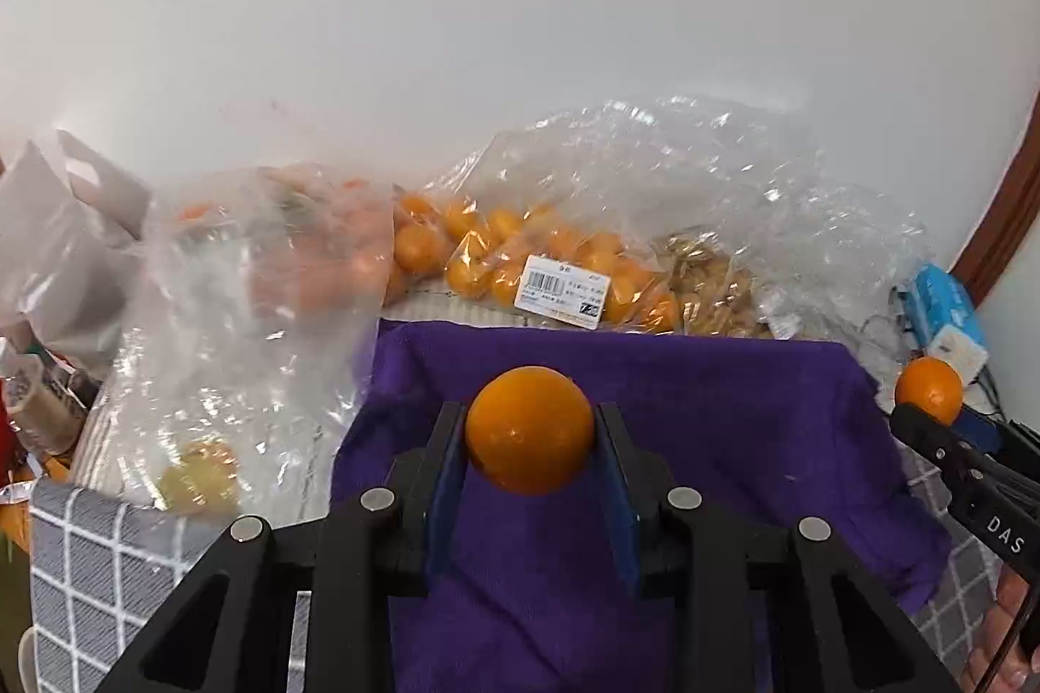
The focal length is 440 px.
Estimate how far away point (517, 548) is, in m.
0.19
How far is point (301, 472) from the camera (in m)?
0.20
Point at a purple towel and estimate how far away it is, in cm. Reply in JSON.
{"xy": [530, 642], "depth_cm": 15.4}
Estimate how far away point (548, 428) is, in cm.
10.0
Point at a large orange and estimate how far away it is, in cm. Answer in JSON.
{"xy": [530, 421], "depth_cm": 10.1}
